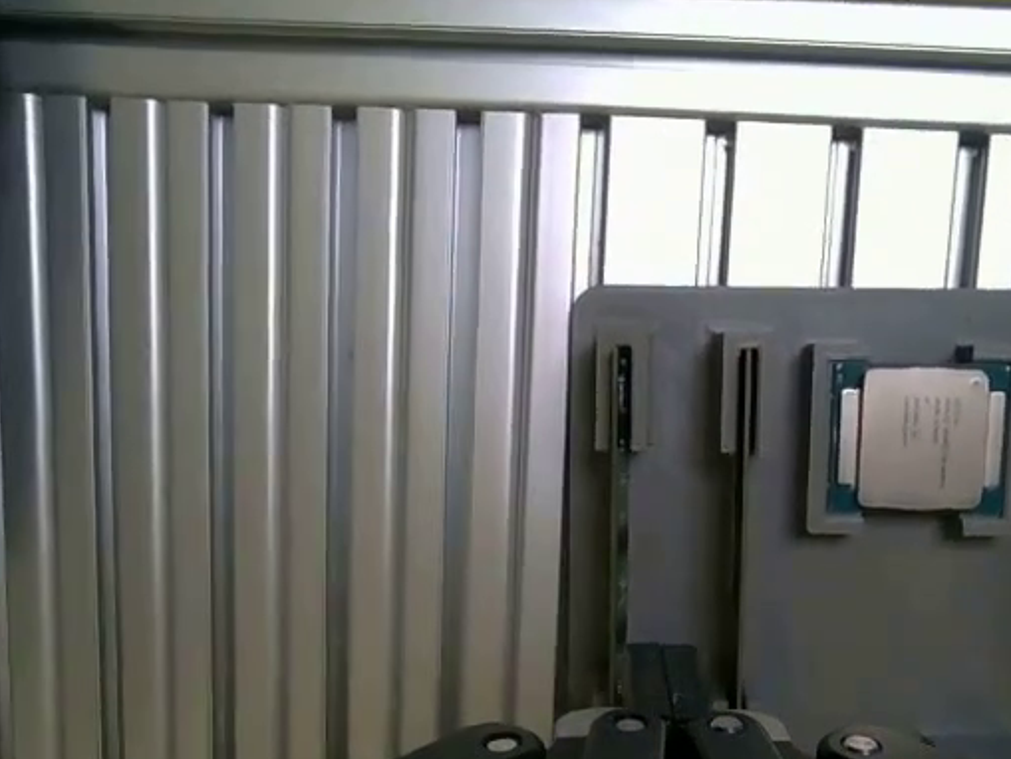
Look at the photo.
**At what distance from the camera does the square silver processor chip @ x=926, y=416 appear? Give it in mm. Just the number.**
231

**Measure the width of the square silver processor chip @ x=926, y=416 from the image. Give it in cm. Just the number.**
3.7

